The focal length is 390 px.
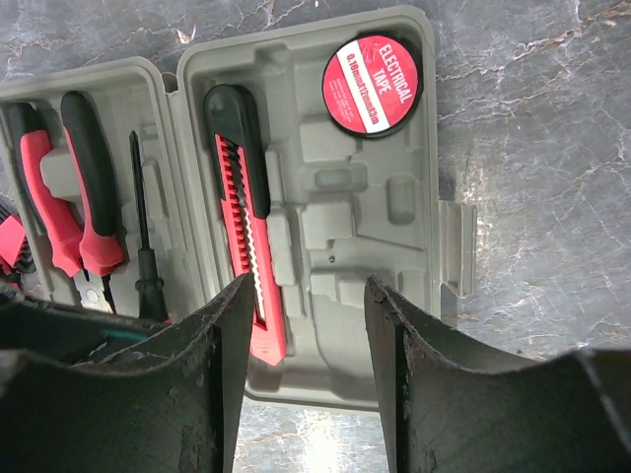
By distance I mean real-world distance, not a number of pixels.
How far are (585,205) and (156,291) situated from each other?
229mm

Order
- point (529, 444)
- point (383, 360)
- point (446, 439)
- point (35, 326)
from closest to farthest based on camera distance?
point (529, 444)
point (446, 439)
point (383, 360)
point (35, 326)

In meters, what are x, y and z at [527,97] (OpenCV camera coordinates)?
(0.098, -0.064, 0.175)

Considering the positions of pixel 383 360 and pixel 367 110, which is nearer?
pixel 383 360

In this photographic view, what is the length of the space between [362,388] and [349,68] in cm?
17.5

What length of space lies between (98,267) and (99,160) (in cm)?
6.5

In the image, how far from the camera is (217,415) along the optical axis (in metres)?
0.09

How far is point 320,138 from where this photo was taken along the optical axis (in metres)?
0.19

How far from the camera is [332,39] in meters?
0.17

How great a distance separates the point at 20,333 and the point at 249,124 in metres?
0.14

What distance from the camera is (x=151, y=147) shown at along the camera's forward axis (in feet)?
0.72

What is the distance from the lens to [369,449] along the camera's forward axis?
252 millimetres

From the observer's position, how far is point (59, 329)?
173 millimetres

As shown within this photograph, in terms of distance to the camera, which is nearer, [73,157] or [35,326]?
[35,326]

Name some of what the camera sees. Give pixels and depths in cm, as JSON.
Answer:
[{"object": "red cutter", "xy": [241, 207], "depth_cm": 21.3}]

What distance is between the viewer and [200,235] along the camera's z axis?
215 mm

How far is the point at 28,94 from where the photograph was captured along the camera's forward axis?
0.711 feet

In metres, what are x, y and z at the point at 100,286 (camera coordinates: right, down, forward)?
(-0.136, 0.031, 0.245)
